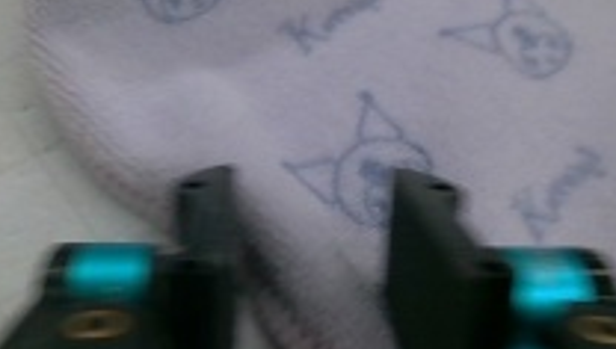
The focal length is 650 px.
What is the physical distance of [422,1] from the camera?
0.155 metres

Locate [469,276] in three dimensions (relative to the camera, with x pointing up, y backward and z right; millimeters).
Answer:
(-12, -74, 18)

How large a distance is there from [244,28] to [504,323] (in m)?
0.080

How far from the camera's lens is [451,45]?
145 millimetres

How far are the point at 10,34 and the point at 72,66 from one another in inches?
1.35

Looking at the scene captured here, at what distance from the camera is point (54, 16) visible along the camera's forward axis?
0.111m

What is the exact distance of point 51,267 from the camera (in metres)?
0.075

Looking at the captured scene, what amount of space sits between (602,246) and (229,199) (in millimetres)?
68

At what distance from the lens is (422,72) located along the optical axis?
0.444ft

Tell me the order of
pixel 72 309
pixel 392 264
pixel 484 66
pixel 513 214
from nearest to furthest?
1. pixel 72 309
2. pixel 392 264
3. pixel 513 214
4. pixel 484 66

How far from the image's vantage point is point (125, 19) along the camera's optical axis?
11.7 cm

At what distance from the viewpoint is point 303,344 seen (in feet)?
0.291

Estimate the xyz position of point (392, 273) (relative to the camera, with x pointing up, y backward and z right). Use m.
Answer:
(-0.014, -0.095, 0.012)

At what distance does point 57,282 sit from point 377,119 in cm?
6.8

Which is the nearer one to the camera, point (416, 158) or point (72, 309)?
point (72, 309)

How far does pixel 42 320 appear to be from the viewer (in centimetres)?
6.7

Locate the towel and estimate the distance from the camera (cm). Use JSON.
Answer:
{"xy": [537, 28], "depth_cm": 15.8}

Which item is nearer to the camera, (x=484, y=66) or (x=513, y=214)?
(x=513, y=214)
